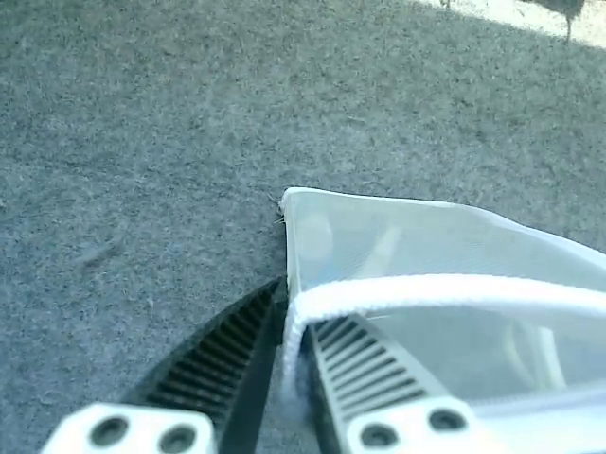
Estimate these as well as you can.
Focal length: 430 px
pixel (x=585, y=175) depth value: 0.32 m
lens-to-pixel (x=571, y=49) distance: 0.33 m
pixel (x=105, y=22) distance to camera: 0.30 m
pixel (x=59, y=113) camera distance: 0.30 m
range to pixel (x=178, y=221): 0.29 m
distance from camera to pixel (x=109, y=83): 0.30 m
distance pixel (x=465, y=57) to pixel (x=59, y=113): 0.29 m
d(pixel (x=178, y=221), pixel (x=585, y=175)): 0.30 m
